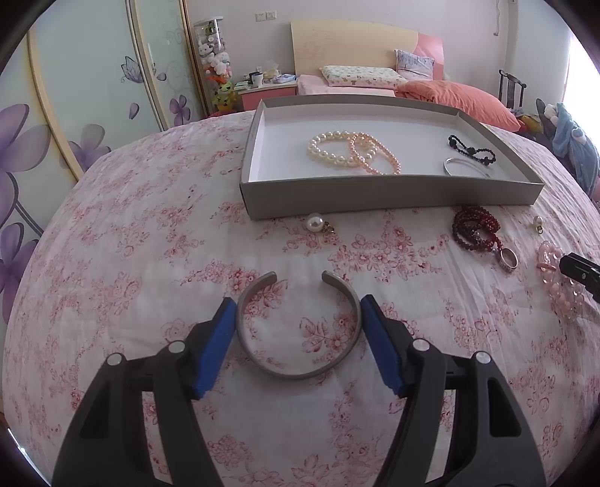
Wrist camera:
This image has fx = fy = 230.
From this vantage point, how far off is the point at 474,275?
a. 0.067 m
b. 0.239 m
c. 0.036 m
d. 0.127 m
d
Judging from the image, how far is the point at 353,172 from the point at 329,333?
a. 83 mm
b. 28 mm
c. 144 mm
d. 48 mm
c
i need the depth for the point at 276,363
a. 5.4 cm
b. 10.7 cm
b
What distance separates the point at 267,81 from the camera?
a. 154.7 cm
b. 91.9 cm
a
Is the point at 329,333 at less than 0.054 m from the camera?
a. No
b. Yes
a
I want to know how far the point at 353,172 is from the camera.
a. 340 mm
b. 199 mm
b
